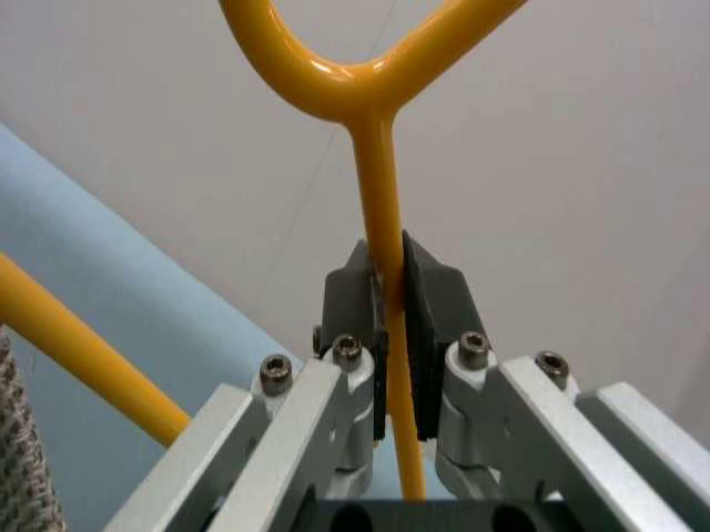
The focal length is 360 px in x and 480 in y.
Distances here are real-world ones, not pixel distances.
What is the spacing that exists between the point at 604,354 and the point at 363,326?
729 millimetres

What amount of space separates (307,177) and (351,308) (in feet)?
1.894

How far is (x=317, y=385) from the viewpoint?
0.077m

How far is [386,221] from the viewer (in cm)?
11.4

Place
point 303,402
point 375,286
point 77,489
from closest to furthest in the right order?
point 303,402
point 375,286
point 77,489

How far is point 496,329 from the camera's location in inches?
25.19

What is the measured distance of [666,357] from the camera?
0.653 meters

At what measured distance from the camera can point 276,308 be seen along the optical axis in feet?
2.159

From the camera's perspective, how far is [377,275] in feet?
0.385

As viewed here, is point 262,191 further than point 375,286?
Yes

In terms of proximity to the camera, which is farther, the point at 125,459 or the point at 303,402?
the point at 125,459

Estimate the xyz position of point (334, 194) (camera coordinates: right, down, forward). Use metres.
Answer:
(-0.033, -0.101, 0.659)

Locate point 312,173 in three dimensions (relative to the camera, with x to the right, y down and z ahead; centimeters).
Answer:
(-7.3, -13.0, 65.8)

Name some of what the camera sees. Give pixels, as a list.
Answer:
- yellow hanger (374,166)

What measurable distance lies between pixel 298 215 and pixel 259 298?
5.33 inches

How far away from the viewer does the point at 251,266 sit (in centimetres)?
65.9

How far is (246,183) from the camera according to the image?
658 mm

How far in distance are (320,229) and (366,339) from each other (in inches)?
22.54
